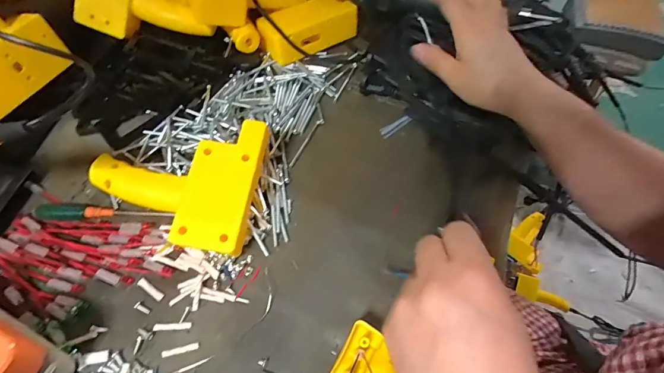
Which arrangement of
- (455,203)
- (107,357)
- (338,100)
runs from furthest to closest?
(338,100), (455,203), (107,357)

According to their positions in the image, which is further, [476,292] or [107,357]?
[107,357]

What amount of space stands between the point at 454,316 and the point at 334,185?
0.228m

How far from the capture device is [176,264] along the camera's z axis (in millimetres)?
316

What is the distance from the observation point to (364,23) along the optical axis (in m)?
0.474

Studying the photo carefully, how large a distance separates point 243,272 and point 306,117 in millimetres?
198

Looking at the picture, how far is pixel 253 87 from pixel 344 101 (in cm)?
11.6

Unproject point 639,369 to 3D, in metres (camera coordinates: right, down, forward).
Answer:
(0.193, 0.115, 0.220)

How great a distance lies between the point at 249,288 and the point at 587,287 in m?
1.193

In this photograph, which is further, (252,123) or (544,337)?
(544,337)

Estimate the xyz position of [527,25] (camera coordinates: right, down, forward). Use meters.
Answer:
(0.243, -0.200, 0.434)

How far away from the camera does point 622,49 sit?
0.901 m

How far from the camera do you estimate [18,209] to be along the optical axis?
343 millimetres

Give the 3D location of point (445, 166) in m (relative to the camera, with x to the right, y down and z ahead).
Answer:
(0.122, -0.022, 0.376)

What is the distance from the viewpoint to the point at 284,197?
35.4cm

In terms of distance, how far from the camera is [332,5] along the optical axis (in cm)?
49.4

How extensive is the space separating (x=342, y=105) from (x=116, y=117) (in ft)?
0.895

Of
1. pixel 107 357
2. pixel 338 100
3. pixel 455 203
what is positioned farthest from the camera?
pixel 338 100

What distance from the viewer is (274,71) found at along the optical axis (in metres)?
0.459

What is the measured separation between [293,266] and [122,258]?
0.154 metres

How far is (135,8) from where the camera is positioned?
433mm

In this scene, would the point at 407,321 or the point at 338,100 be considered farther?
the point at 338,100

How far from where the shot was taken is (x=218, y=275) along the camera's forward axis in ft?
1.014
